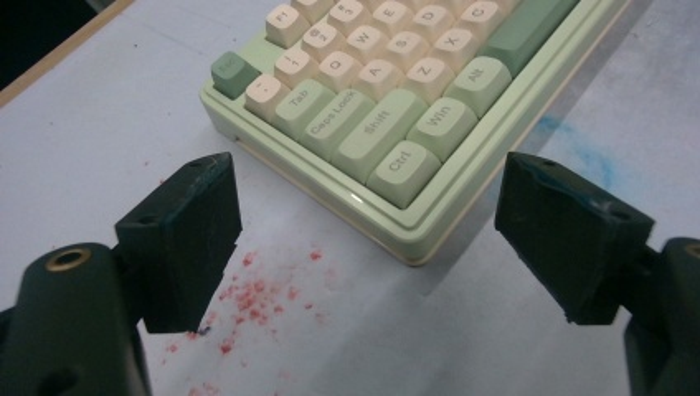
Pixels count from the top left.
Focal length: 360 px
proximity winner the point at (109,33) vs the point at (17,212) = point at (17,212)
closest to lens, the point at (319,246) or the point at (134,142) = point at (319,246)
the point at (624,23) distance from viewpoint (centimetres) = 16
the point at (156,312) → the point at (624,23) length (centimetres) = 21
